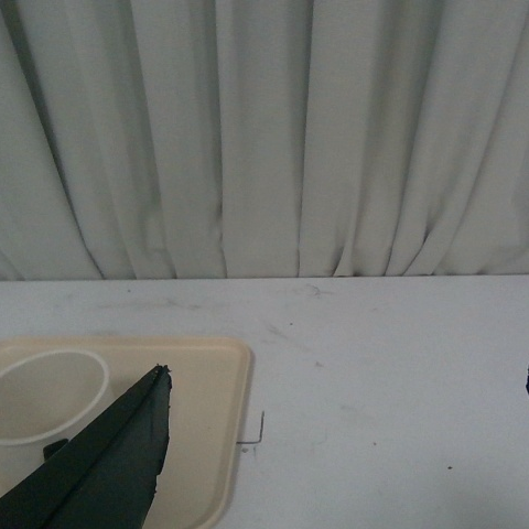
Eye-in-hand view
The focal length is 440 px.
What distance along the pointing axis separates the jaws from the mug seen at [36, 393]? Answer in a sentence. The approach-axis offset between the TCP and the mug seen at [36, 393] is 19.3 centimeters.
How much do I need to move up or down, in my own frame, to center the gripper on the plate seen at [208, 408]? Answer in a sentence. In the wrist view, the vertical jog that puts the tool tip in line with the plate seen at [208, 408] is 26.3 centimeters down.
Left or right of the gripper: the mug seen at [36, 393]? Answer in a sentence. To center on the mug seen at [36, 393], the arm must translate left.
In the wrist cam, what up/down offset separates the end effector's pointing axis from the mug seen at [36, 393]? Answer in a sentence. In the gripper frame, the vertical correction needed to align with the mug seen at [36, 393] is 20.9 centimeters down.
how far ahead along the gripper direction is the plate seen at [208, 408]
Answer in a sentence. Along the gripper's pointing direction, the plate seen at [208, 408] lies ahead of the fingertips by 22.8 centimeters.
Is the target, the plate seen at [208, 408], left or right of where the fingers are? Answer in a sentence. Relative to the end effector, the plate seen at [208, 408] falls on the left.
